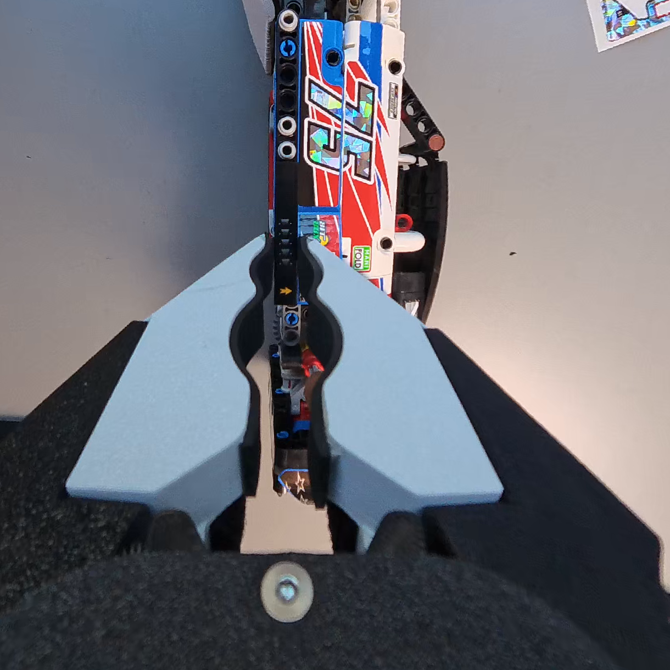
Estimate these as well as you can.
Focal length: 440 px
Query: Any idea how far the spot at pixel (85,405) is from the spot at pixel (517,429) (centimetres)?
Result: approx 7.3 cm
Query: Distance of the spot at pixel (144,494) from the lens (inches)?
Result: 2.5 in, roughly.
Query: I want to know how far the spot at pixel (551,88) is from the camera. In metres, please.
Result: Roughly 0.258 m from the viewpoint.
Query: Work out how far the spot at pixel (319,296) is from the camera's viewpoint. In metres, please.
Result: It's roughly 0.104 m from the lens.
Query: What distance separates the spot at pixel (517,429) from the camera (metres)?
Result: It's roughly 0.079 m from the lens.
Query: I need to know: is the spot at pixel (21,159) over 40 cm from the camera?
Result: No
